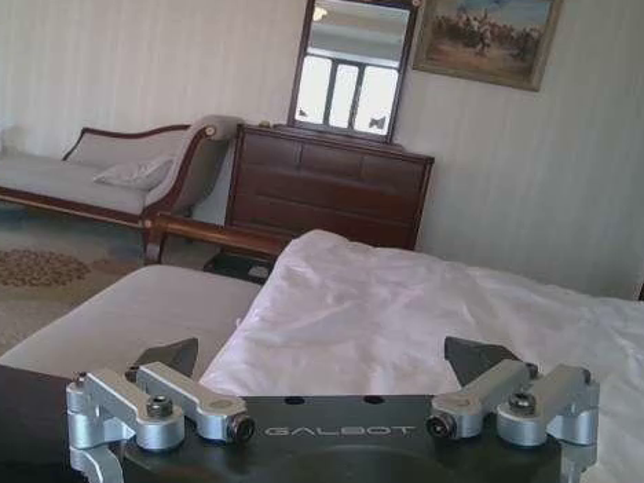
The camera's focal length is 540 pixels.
| which farther the spot at (292,171) or the spot at (163,321) | spot at (292,171) |
| farther one between the spot at (406,105) and the spot at (447,280) | spot at (406,105) |
| line length the spot at (447,280) to the spot at (163,321) (cm) | 75 |
| farther object (the spot at (376,180) | the spot at (544,292)) | spot at (376,180) |
| the spot at (263,150) observed depth (cm) | 310 |
